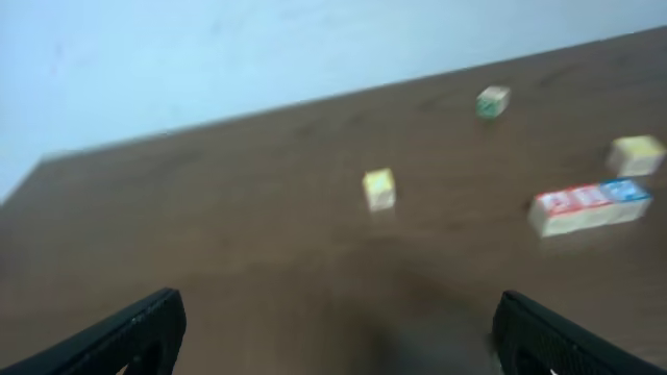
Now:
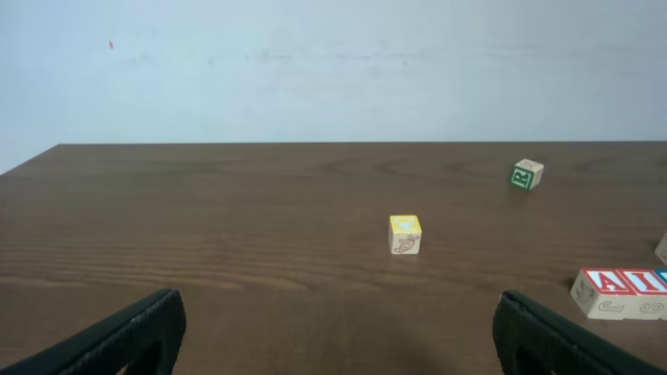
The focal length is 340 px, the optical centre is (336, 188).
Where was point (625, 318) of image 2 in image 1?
[574, 229]
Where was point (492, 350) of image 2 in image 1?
[464, 280]
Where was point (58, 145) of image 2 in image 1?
[42, 161]
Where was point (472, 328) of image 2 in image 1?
[447, 264]
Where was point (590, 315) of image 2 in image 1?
[544, 233]
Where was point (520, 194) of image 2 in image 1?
[488, 124]
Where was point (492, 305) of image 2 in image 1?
[463, 240]
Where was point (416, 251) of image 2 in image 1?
[392, 204]
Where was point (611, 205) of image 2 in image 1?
[571, 120]
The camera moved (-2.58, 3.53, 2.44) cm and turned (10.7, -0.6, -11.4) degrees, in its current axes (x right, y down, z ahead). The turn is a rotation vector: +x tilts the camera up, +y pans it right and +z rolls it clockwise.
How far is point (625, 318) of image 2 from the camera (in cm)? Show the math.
Match in image 1: (574, 229)
Lens distortion: small
With the camera's turn undone = (574, 229) rotated by (-10.7, 0.6, 11.4) degrees = (573, 347)
Shift in x = 573 − 625 = -52 px
Pixels from centre = 573 − 336 = 237 px
Depth = (focal length × move right − pixels from centre × move ahead) / shift = (340 × (-2.58) − 237 × 2.44) / (-52) = (-877.2 − 578.28) / (-52) = -1455.48 / (-52) = 28.0 cm
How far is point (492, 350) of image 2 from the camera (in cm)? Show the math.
Match in image 1: (464, 280)
Lens distortion: small
With the camera's turn undone = (464, 280) rotated by (-10.7, 0.6, 11.4) degrees = (449, 380)
Shift in x = 449 − 492 = -43 px
Pixels from centre = 449 − 336 = 113 px
Depth = (focal length × move right − pixels from centre × move ahead) / shift = (340 × (-2.58) − 113 × 2.44) / (-43) = (-877.2 − 275.72) / (-43) = -1152.92 / (-43) = 26.8 cm
